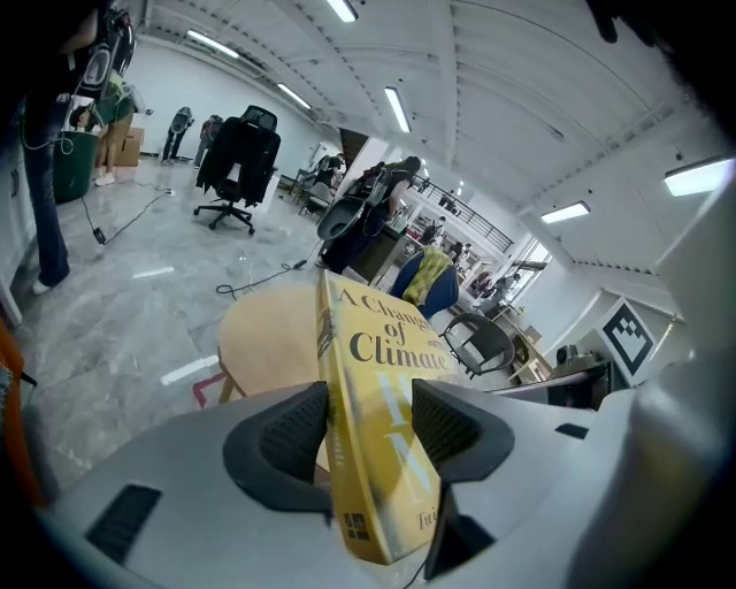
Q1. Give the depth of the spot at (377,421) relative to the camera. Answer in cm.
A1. Roughly 9.1 cm from the viewpoint.

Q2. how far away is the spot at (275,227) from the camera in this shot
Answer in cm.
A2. Somewhere near 202.9 cm.

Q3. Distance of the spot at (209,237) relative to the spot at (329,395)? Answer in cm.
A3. About 175.6 cm apart.

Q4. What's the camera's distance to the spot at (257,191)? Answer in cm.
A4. About 120.2 cm from the camera.

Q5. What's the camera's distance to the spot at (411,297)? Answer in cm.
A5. 100.8 cm, roughly.

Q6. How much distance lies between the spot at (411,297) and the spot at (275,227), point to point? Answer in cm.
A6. 200.6 cm or so.

